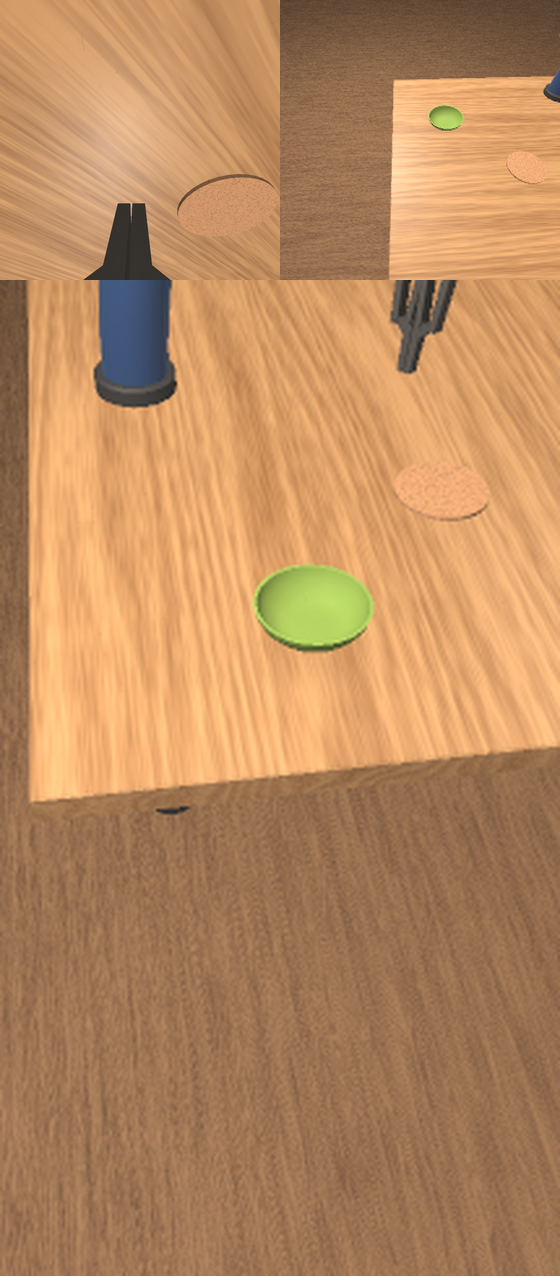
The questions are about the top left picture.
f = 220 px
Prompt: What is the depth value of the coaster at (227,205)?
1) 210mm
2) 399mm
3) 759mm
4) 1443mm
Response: 1

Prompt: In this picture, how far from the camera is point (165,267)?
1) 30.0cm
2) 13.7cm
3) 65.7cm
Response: 1

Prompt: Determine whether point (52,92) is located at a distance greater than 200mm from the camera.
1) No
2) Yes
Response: 1

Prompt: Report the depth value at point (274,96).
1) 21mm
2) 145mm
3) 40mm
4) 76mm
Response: 2

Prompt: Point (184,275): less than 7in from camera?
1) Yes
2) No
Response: 2

